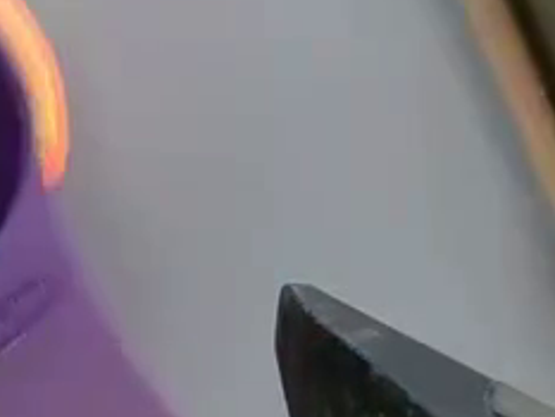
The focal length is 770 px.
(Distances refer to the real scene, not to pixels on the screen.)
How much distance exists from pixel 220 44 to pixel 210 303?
0.081 meters

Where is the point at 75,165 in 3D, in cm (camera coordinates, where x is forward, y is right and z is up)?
(22.6, -6.1, 1.3)

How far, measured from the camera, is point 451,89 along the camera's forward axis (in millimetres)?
271

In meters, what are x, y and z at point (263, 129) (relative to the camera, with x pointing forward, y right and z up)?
(0.248, -0.006, 0.025)

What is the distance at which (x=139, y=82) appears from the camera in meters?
0.234

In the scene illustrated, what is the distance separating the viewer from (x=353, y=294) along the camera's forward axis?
0.257m

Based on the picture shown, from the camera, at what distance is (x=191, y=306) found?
23.8 cm

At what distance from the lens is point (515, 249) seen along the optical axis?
0.277 meters

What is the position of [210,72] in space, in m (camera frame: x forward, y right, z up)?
(0.242, -0.021, 0.042)

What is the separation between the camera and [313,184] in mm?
253

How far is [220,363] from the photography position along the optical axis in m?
0.240

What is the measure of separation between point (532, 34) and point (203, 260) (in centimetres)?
12.8

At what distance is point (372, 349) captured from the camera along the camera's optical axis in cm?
8.7

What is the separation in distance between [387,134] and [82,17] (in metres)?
0.104

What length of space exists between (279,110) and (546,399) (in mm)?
128

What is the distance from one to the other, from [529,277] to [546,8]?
0.086 m

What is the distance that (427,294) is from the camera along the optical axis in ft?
0.871

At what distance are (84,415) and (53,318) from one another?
0.079 ft
